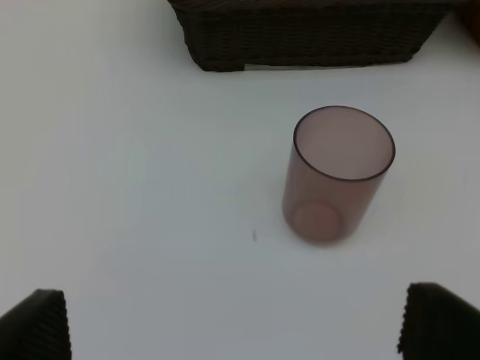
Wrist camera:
[INFO] gripper line to the dark brown basket at <363, 25>, vertical (wrist cam): up: 1.5 centimetres
[INFO] the mauve cup along-axis distance ahead of gripper: 26.3 centimetres
[INFO] the dark brown basket at <363, 25> sideways distance from gripper: right: 13.3 centimetres
